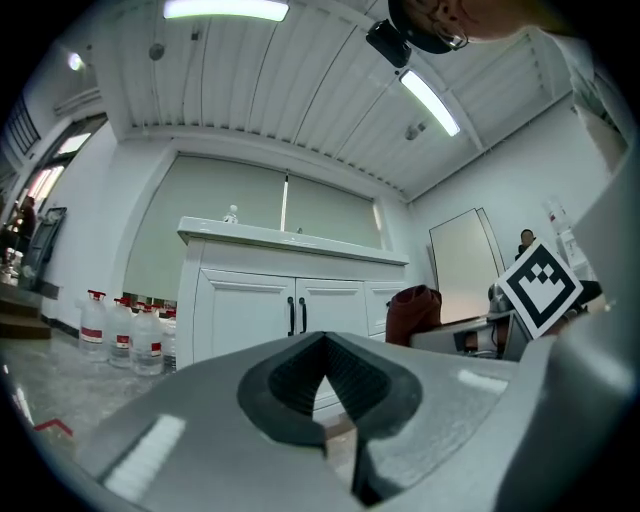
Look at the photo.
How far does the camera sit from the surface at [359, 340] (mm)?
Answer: 93 millimeters.
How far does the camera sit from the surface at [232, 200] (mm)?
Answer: 1717 millimeters.
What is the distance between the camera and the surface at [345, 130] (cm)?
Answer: 183.4 centimeters.
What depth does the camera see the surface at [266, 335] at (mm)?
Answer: 399 millimeters.
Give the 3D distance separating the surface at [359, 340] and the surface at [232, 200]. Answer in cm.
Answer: 215.0 centimeters.
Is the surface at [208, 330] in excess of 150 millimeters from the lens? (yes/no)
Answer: Yes.
